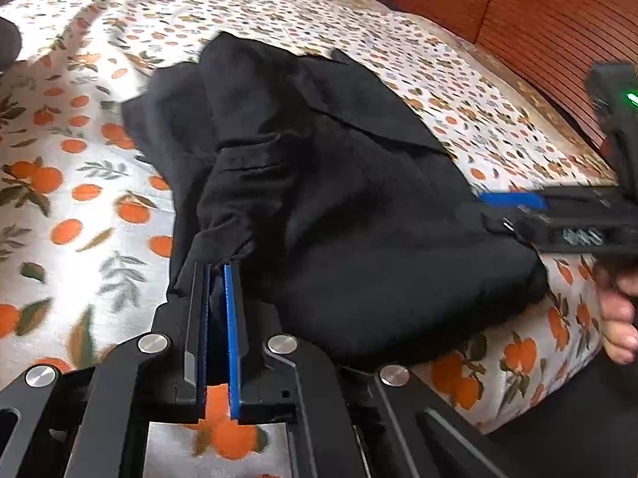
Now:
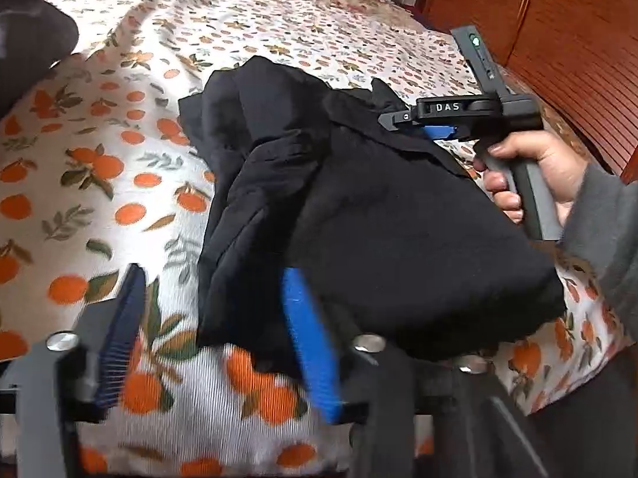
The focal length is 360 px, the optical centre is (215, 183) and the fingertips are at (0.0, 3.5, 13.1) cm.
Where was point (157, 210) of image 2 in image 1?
[94, 225]
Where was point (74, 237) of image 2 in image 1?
[8, 261]
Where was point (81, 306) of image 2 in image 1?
[12, 339]
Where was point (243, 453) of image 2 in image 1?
out of view
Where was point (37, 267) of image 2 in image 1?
out of view
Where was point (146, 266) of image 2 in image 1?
[80, 290]
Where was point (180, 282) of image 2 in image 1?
[115, 307]
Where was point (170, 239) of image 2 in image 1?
[106, 257]
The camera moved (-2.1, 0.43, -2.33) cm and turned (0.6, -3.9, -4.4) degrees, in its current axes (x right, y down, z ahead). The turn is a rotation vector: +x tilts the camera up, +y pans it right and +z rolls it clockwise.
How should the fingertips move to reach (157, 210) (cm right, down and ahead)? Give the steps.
In image 1: (94, 225)
Lens distortion: too large to triangulate
Depth by eye: about 22.7 cm
Right of the camera = (x - centre x) * depth / focal length = (157 - 215) * 22.7 / 360 = -3.7 cm
Down from the camera = (y - centre y) * depth / focal length = (210 - 183) * 22.7 / 360 = 1.7 cm
From the fingertips = (right, down, depth) - fingertips = (-3.7, 1.7, 22.7) - (0.0, 3.5, 13.1) = (-3.7, -1.8, 9.6) cm
Between the fingers? no
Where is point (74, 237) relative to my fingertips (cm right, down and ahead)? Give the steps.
In image 1: (8, 261)
Lens distortion: too large to triangulate
Depth by eye: about 20.1 cm
Right of the camera: about -8.4 cm
Down from the camera: about 3.2 cm
From the fingertips = (right, down, depth) - fingertips = (-8.4, 3.2, 20.1) - (0.0, 3.5, 13.1) = (-8.4, -0.3, 7.0) cm
Between the fingers? no
